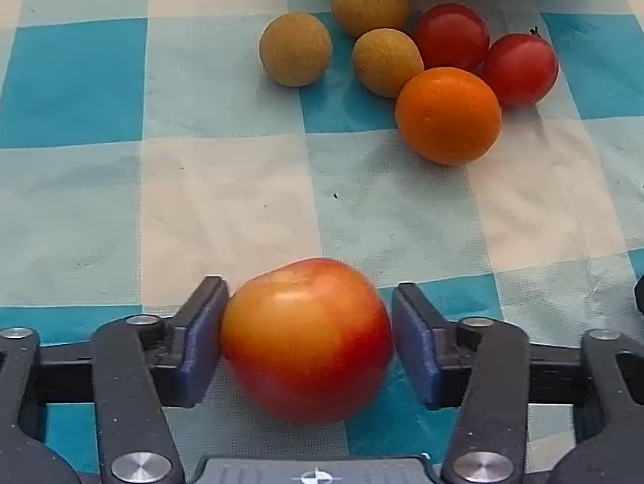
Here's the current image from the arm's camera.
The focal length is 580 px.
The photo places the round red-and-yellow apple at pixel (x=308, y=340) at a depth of 0.122 m.
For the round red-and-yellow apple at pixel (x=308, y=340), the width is 0.039 m.
